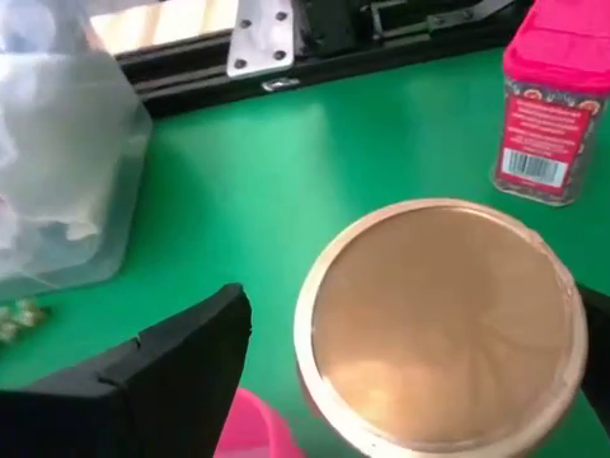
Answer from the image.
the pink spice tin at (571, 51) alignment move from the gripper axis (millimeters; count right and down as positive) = (72, -68)
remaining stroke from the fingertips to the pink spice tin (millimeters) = 82
